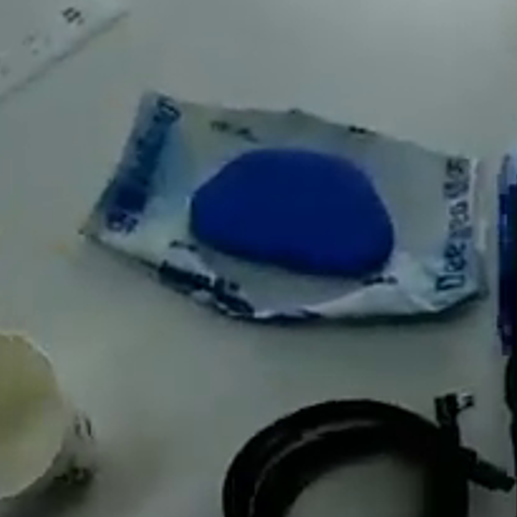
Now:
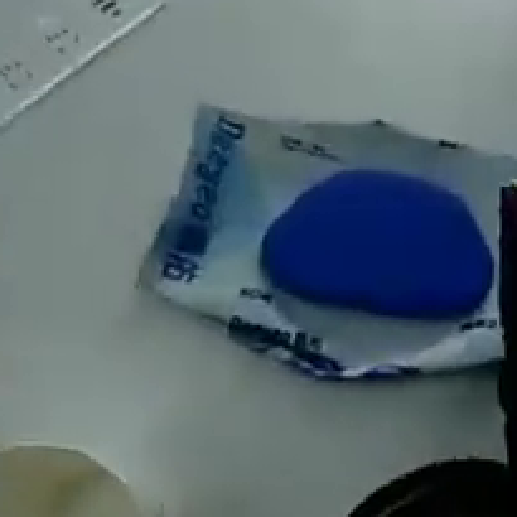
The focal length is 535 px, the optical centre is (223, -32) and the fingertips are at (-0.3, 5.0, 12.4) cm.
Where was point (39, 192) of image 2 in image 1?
[9, 163]
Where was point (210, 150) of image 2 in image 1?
[149, 127]
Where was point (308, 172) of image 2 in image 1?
[233, 149]
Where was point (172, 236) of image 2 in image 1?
[114, 195]
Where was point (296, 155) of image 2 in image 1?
[224, 135]
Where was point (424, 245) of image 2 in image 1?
[330, 212]
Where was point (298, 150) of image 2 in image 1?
[226, 131]
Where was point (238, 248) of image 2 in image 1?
[173, 209]
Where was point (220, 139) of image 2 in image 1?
[159, 120]
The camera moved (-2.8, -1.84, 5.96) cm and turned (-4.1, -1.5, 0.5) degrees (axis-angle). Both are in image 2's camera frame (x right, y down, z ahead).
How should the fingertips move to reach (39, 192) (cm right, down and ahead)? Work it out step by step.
Match in image 1: (9, 163)
Lens distortion: large, but it mostly cancels out here
Corrected for the turn = (9, 163) rotated by (4.1, 1.5, -0.5) degrees = (31, 121)
Shift in y = 121 - 192 = -71 px
Pixels from centre = 121 - (-32) = 153 px
Depth = (focal length * move down - pixels from centre * move ahead) / shift = (535 * (-1.84) - 153 * 5.96) / (-71) = (-984.4 - 911.88) / (-71) = -1896.28 / (-71) = 26.7 cm
Right of the camera ~ -10.4 cm
Down from the camera ~ 12.6 cm
From the fingertips = (right, down, depth) - fingertips = (-10.4, 12.6, 26.7) - (-0.3, 5.0, 12.4) = (-10.1, 7.6, 14.3) cm
Between the fingers? no
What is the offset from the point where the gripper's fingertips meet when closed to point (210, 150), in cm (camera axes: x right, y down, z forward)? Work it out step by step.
Match in image 1: (149, 127)
Lens distortion: small
Corrected for the turn = (149, 127) rotated by (4.1, 1.5, -0.5) degrees = (166, 86)
Shift in y = 86 - 150 = -64 px
Pixels from centre = 86 - (-32) = 118 px
Depth = (focal length * move down - pixels from centre * move ahead) / shift = (535 * (-1.84) - 118 * 5.96) / (-64) = (-984.4 - 703.28) / (-64) = -1687.68 / (-64) = 26.4 cm
Right of the camera ~ -0.7 cm
Down from the camera ~ 9.3 cm
From the fingertips = (right, down, depth) - fingertips = (-0.7, 9.3, 26.4) - (-0.3, 5.0, 12.4) = (-0.4, 4.3, 14.0) cm
Between the fingers? no
